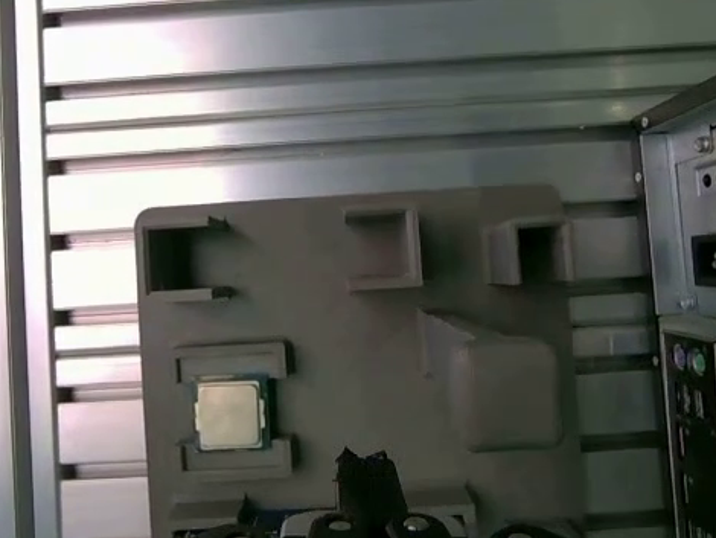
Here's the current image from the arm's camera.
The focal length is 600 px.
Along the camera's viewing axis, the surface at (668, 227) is 30.6 centimeters out.
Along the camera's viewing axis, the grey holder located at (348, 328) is 30.7 centimeters out.
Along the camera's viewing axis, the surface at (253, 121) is 31.3 centimeters out.
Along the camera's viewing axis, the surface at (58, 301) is 31.0 centimeters out.
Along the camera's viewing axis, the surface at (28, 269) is 30.9 centimeters out.
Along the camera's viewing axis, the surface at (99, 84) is 31.2 centimeters out.
